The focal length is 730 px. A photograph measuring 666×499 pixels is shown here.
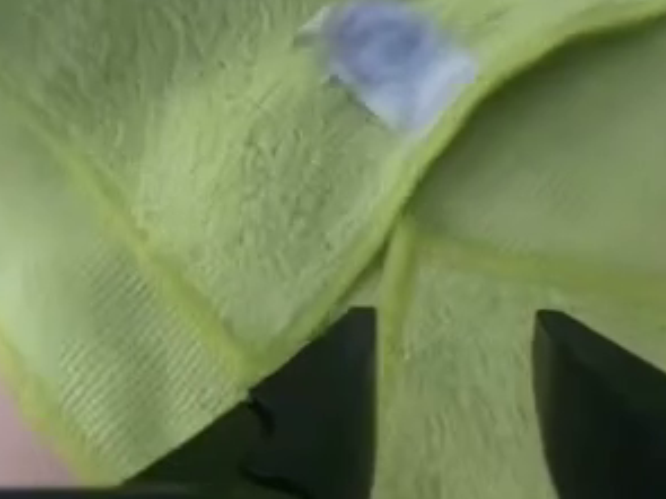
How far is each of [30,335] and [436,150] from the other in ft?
0.299

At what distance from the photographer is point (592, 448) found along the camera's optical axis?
81 mm

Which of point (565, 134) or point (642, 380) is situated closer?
point (642, 380)

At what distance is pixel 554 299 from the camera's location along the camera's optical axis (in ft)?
0.450

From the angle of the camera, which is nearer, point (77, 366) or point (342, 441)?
point (342, 441)

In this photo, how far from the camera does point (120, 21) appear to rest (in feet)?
0.521

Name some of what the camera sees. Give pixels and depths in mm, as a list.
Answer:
- small white tag (384,55): 148 mm

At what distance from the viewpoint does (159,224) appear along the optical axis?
0.155m

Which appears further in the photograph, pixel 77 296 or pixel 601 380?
pixel 77 296

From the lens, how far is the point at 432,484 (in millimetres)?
138

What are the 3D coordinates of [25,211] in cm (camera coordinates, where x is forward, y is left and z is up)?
(16.0, 6.5, 0.8)

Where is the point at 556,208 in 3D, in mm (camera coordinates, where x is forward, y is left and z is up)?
(139, -44, 8)

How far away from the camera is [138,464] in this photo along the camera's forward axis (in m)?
0.150

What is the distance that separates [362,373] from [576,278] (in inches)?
2.65

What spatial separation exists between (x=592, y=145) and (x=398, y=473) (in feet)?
0.241

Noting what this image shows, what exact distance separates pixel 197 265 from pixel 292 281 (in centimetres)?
2.0

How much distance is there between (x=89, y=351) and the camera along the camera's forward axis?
152 mm

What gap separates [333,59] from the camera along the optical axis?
15.0 centimetres
